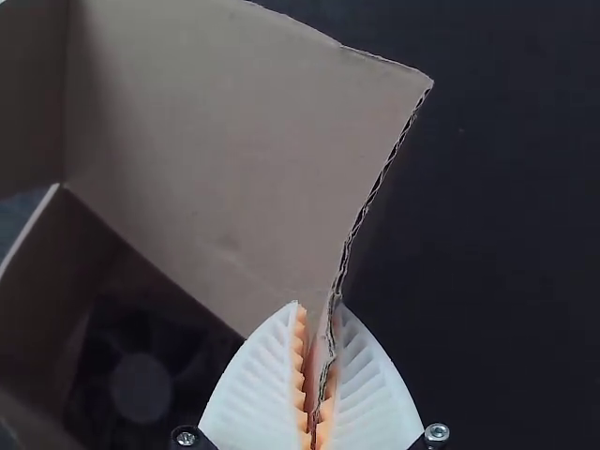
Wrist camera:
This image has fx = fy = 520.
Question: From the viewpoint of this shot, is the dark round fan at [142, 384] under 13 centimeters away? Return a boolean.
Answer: False

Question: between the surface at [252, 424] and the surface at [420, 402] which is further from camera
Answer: The surface at [420, 402].

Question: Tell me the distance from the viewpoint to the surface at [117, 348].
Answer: 30.7 centimeters.

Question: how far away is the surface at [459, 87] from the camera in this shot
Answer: 34.2 centimeters.

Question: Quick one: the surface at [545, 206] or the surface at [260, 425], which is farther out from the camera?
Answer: The surface at [545, 206].

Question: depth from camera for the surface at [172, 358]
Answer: 29.8 centimeters.

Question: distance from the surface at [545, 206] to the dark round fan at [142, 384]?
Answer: 28.0 centimeters.

